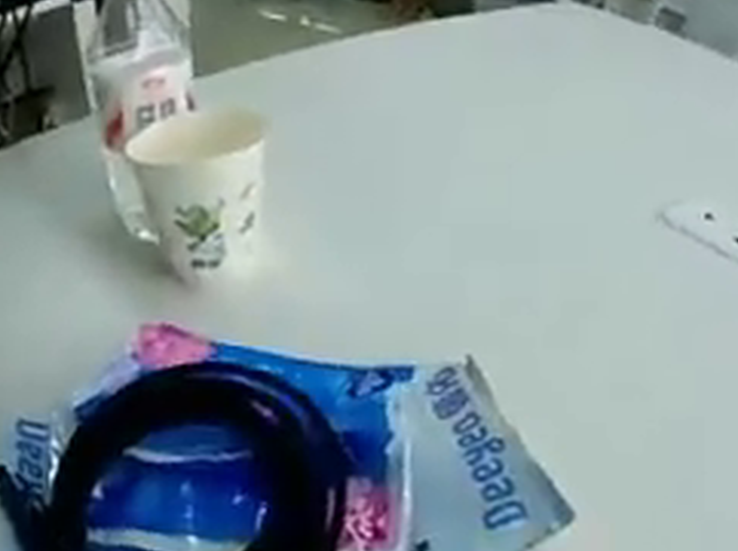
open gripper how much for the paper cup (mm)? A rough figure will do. 59 millimetres
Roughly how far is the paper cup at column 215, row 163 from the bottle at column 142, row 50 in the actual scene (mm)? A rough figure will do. 85 millimetres
